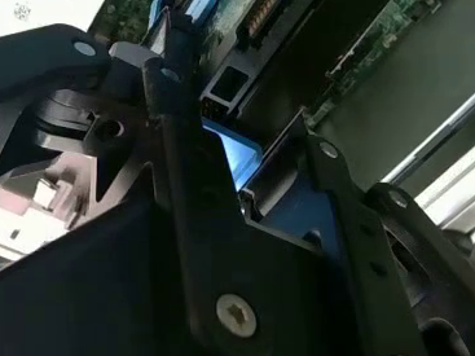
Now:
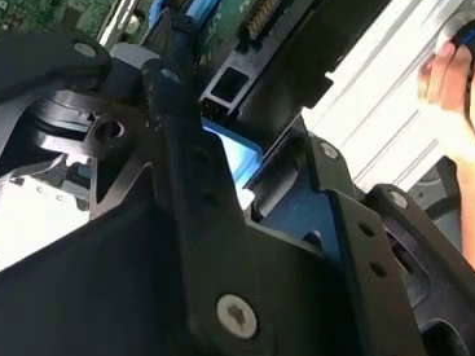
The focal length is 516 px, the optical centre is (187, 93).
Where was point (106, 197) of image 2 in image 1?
on the gripper
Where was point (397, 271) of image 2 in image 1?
on the gripper
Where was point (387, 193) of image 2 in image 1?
on the gripper
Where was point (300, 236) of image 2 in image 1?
on the gripper
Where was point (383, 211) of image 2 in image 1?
on the gripper
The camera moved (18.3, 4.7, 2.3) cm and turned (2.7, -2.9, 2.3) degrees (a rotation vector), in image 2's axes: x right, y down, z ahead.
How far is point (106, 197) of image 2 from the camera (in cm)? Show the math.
Same point in image 1: it moves with the camera, so can't triangulate
Estimated depth ≈ 10.4 cm
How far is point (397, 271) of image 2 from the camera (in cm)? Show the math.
Same point in image 1: it moves with the camera, so can't triangulate
Estimated depth ≈ 8.7 cm
